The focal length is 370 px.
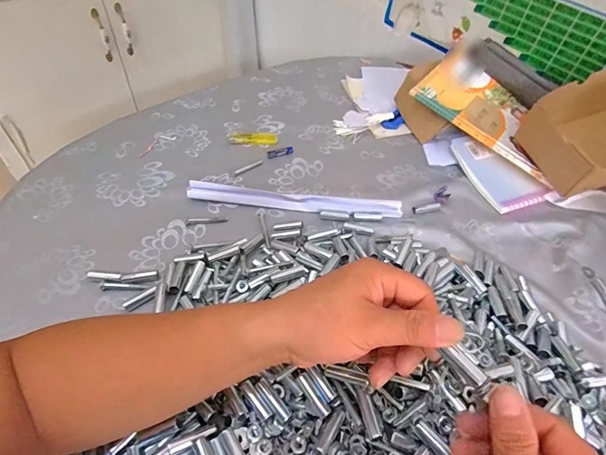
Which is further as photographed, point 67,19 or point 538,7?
point 67,19

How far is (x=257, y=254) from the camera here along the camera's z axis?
18.00 inches

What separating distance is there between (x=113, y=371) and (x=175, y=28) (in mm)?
1156

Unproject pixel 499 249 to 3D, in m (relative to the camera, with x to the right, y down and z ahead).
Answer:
(0.262, 0.029, 0.498)

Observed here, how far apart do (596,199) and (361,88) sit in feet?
1.413

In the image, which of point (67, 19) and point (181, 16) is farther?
point (181, 16)

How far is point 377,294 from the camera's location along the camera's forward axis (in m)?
0.262

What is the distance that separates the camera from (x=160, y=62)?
1.172m

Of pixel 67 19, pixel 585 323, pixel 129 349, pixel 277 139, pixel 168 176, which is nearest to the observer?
pixel 129 349

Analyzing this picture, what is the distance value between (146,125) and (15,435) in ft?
1.607

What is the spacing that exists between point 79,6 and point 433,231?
3.478 feet

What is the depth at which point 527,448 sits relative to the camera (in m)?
0.207

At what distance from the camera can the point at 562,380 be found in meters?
0.367

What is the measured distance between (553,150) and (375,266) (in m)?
0.444

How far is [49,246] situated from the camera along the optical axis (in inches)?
17.96

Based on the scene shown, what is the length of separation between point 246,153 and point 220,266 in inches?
8.82

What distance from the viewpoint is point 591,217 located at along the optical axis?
1.764 feet

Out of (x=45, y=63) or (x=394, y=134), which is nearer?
(x=394, y=134)

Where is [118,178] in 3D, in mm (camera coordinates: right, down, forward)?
(-267, -70, 540)

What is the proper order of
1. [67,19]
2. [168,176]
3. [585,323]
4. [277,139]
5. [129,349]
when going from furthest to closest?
[67,19], [277,139], [168,176], [585,323], [129,349]

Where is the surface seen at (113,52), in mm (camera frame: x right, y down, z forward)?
(-550, -508, 1080)

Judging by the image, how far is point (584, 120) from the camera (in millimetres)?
580

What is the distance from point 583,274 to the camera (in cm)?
46.9
